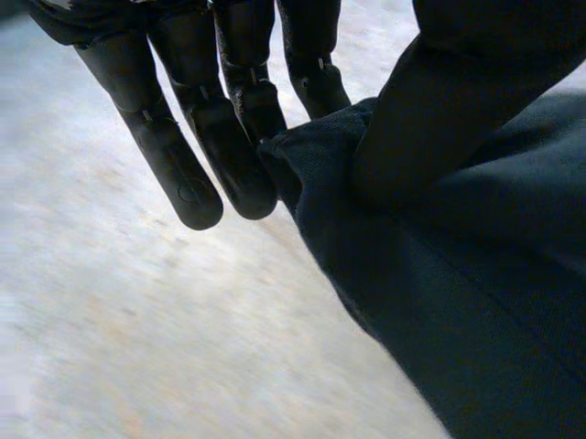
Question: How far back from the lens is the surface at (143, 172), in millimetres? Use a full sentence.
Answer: The z-distance from the camera to the surface at (143, 172) is 713 millimetres.

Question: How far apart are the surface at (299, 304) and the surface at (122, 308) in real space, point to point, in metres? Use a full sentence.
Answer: A straight line from the surface at (299, 304) to the surface at (122, 308) would be 0.288 metres long.

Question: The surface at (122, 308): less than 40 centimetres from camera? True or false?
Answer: False

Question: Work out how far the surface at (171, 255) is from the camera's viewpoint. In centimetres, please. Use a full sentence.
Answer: The z-distance from the camera to the surface at (171, 255) is 62.3 centimetres.

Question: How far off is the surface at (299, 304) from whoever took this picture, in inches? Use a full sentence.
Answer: The surface at (299, 304) is at a depth of 22.6 inches.

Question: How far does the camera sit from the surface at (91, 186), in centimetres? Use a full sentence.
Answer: The surface at (91, 186) appears at a camera distance of 70.3 centimetres.

